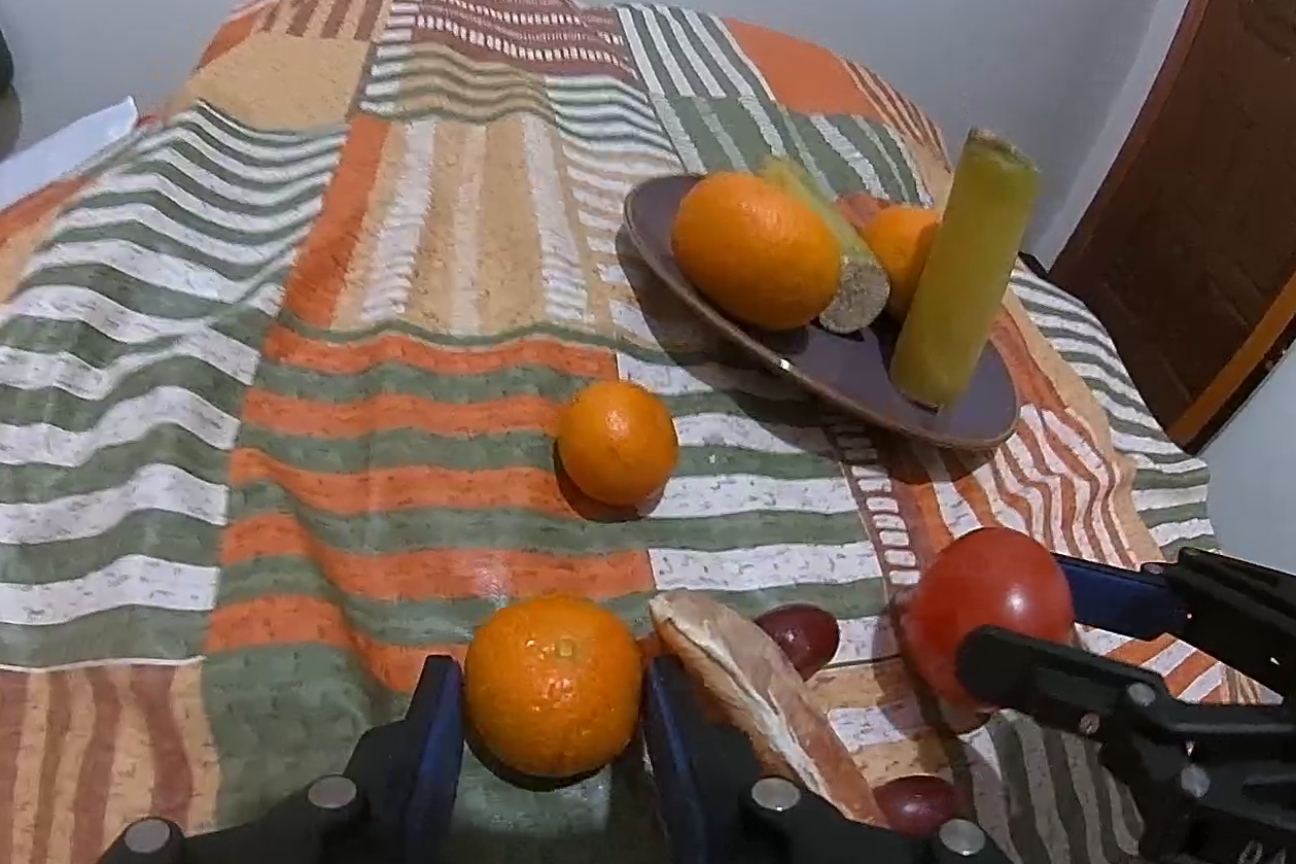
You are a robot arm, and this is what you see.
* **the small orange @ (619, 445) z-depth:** 161 mm.
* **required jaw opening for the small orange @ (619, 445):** 35 mm.
